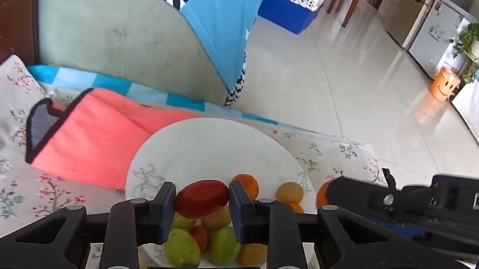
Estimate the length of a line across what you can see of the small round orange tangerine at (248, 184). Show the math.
Real size ≈ 2.8 cm
Edge pixels: (238, 174), (258, 193)
Size in pixels = √((258 - 238)² + (193 - 174)²) = 28 px
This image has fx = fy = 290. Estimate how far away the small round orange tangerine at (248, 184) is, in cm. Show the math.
Distance = focal length · real size / size in pixels = 290 · 2.8 / 28 = 29.0 cm
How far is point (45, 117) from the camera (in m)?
0.304
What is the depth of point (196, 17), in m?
0.352
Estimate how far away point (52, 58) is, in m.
0.422
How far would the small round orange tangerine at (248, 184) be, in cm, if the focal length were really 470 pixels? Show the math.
Distance = focal length · real size / size in pixels = 470 · 2.8 / 28 = 47.0 cm
